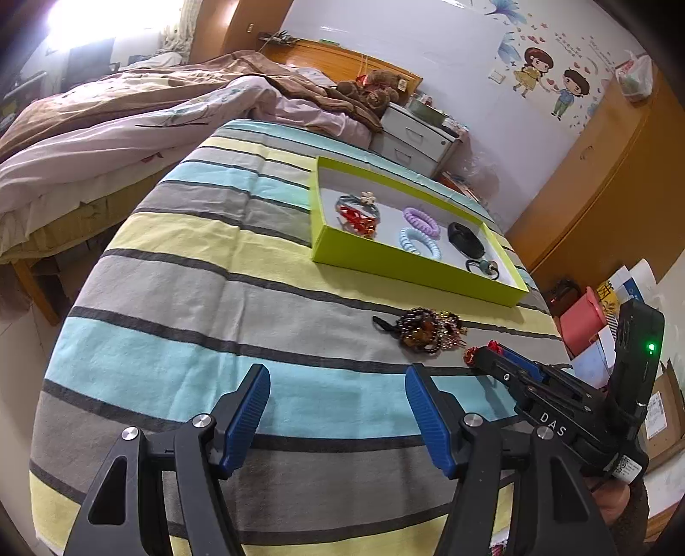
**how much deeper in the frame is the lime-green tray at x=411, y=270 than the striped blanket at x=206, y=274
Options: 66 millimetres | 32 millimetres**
66 millimetres

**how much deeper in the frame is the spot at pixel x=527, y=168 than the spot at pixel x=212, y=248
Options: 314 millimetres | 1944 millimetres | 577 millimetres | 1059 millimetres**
1059 millimetres

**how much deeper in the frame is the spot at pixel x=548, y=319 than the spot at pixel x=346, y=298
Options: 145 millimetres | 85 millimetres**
145 millimetres

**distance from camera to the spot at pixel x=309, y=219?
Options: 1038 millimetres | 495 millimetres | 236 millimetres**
236 millimetres

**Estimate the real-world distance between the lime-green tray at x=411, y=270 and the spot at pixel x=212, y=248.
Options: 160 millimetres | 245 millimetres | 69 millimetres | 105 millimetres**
160 millimetres

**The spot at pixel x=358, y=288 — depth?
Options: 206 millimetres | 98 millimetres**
206 millimetres

